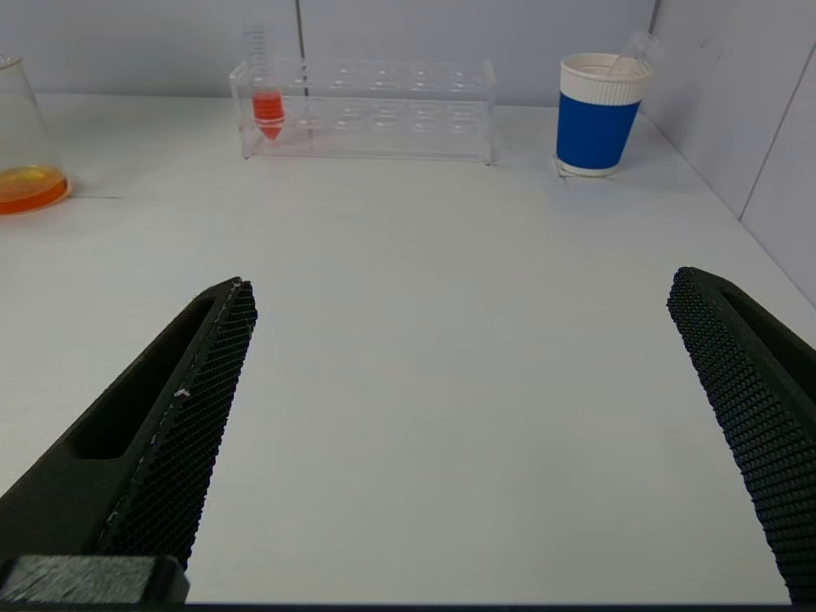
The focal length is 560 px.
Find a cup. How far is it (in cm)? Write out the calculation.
Location: (598, 94)
Opposite edges: (600, 176), (608, 53)
Size in the image = √((608 − 600)² + (176 − 53)²) = 123 px
True size ≈ 10.9 cm
Depth = focal length × true size ÷ size in the image = 560 × 10.9 ÷ 123 = 49.6 cm
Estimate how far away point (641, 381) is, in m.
0.303
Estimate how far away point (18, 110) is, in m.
0.405
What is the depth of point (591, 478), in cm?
25.4
